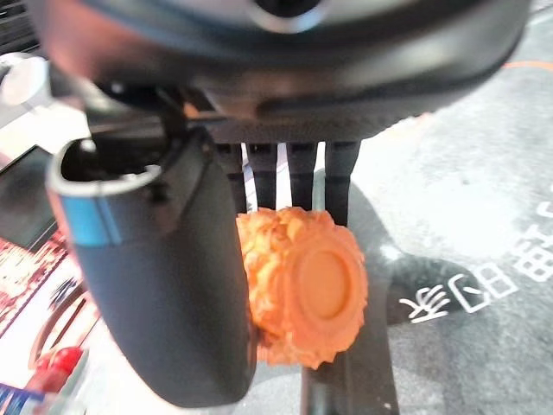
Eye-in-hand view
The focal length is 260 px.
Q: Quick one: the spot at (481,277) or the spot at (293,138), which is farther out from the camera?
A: The spot at (481,277).
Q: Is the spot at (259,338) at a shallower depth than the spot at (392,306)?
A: Yes.
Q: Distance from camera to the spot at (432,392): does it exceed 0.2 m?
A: No.
